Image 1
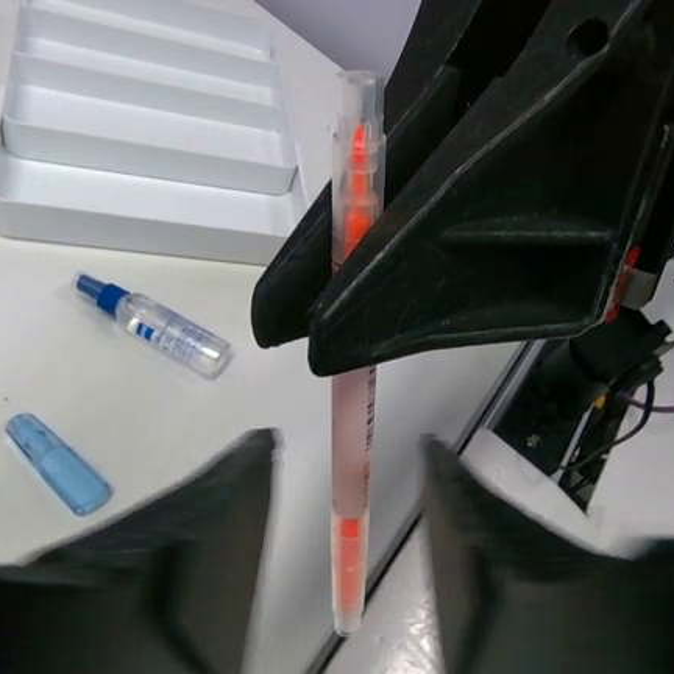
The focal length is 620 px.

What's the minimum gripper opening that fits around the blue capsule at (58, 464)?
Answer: 2.5 cm
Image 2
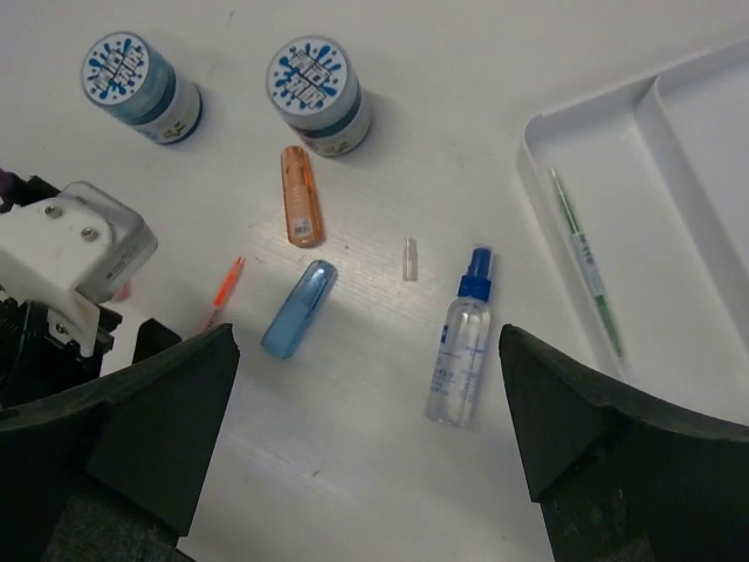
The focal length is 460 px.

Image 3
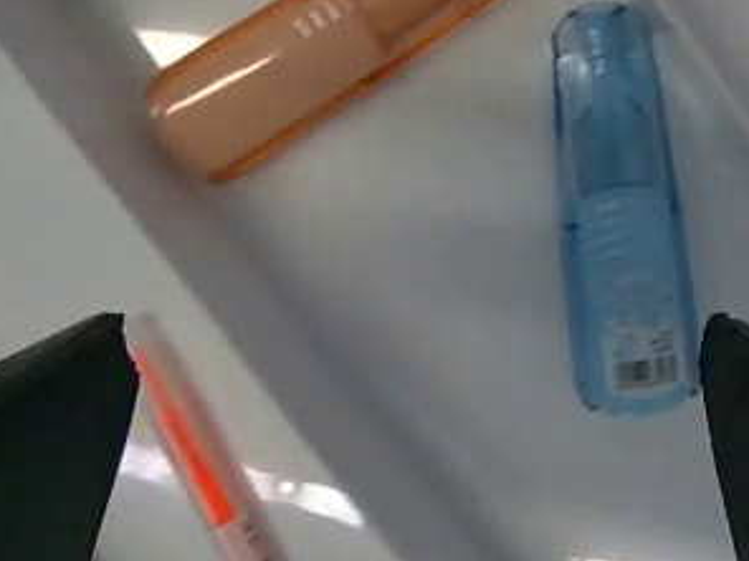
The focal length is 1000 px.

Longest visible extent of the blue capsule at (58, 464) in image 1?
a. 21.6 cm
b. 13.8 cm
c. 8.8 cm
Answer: c.
